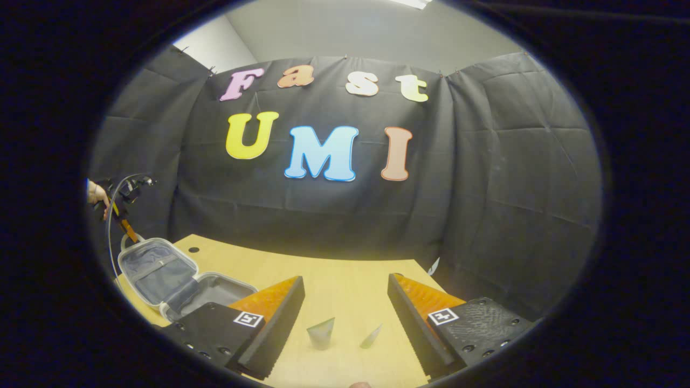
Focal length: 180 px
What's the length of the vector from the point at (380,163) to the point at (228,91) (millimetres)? 1207 mm
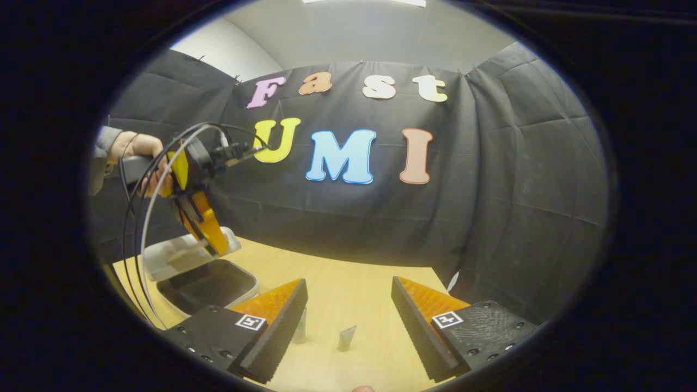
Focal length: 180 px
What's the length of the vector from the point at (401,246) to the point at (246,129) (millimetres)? 1299 mm
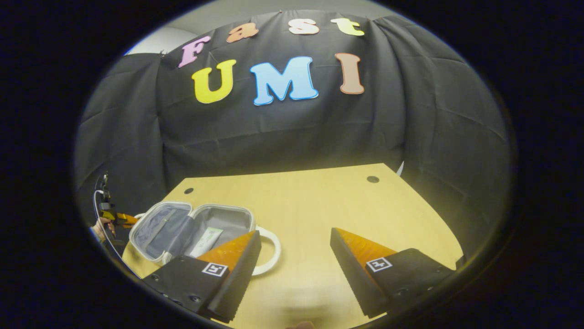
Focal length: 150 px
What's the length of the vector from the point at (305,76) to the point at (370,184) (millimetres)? 711 mm
